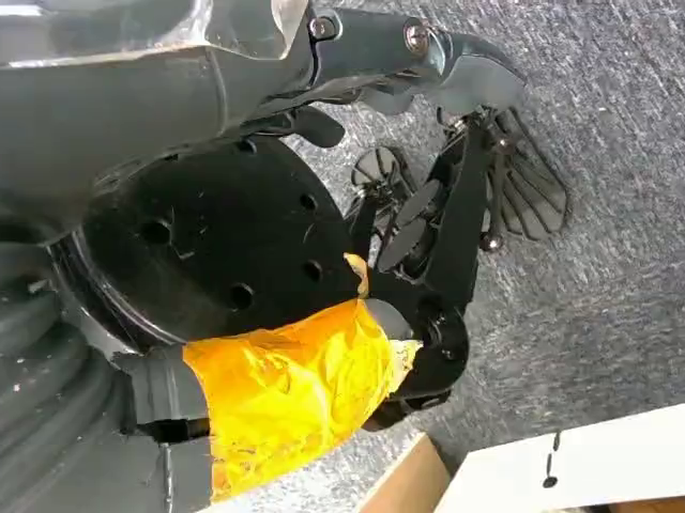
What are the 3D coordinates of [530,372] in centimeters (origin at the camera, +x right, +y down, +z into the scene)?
(28.0, 17.4, 65.5)

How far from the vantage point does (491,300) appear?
2.165 feet

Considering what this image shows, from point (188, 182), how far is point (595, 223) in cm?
53.5

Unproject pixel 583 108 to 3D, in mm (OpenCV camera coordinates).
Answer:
(290, -179, 520)

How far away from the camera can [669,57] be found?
45.8 centimetres

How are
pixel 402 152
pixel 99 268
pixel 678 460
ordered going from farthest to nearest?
pixel 402 152 > pixel 678 460 > pixel 99 268

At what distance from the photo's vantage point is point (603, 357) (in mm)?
582

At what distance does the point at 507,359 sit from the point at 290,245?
59.0 cm

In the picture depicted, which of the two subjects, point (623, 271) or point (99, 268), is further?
point (623, 271)

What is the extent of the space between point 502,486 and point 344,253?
0.594 metres

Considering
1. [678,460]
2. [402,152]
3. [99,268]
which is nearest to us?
[99,268]

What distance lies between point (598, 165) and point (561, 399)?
1.118 ft

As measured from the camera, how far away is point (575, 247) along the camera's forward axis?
1.857ft

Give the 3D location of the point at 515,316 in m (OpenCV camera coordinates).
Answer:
(0.252, 0.088, 0.644)

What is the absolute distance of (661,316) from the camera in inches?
20.66

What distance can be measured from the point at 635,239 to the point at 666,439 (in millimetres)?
244

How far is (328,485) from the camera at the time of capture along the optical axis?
1014mm

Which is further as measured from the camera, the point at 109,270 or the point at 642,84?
the point at 642,84

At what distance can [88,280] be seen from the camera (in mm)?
136

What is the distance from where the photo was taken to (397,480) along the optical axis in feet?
2.356

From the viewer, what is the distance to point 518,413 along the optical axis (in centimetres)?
68.7

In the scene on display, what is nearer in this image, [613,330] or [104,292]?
[104,292]

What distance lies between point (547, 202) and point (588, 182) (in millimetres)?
54
